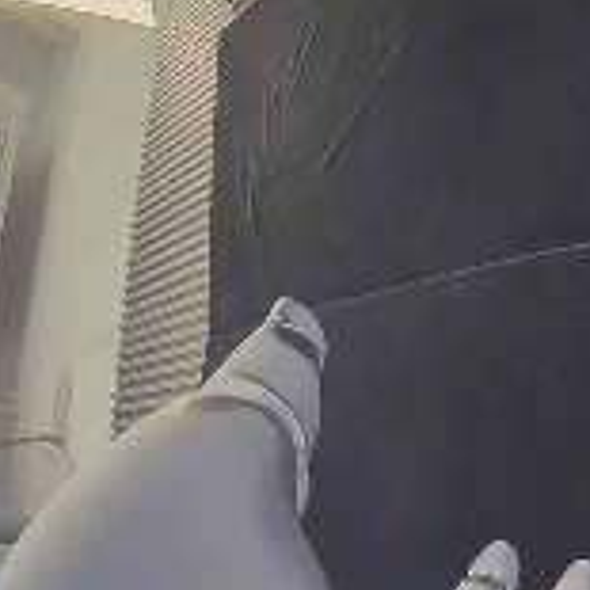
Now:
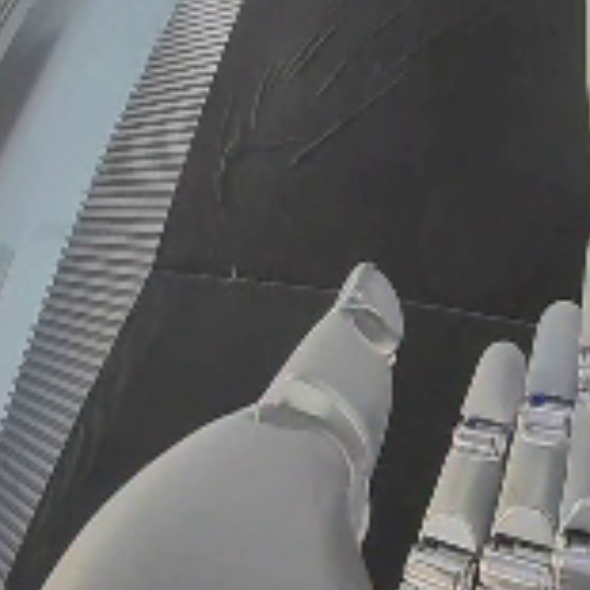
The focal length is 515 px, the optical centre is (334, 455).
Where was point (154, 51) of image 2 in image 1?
[148, 125]
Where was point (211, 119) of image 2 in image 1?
[225, 166]
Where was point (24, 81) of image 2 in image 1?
[36, 209]
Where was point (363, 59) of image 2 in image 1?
[359, 37]
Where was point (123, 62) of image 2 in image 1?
[123, 149]
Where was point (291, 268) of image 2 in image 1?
[350, 281]
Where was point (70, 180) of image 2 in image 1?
[106, 284]
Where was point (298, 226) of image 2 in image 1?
[346, 235]
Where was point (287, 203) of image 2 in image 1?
[327, 217]
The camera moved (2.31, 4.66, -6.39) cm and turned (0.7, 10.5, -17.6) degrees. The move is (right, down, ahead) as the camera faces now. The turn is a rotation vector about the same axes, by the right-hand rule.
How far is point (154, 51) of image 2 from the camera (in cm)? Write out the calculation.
Same point in image 1: (148, 125)
Lens distortion: too large to triangulate
Estimated depth ≈ 152.7 cm
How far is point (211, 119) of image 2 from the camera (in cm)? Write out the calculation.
Same point in image 1: (225, 166)
Lens distortion: too large to triangulate
Estimated depth ≈ 119.5 cm
